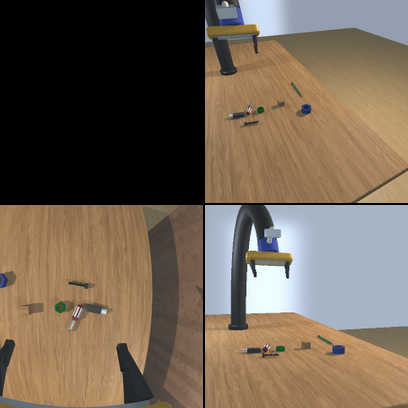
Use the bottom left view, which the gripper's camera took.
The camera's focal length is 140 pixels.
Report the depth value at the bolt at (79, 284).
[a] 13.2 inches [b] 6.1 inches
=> a
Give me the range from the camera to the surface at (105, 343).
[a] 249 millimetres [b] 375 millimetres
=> b
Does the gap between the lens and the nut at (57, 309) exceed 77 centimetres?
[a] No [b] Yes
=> a
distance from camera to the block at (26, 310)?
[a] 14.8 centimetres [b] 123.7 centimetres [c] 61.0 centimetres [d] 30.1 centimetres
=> d
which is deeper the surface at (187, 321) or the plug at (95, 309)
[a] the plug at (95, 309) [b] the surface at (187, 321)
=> b
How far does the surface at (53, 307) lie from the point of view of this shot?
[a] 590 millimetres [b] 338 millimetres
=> b
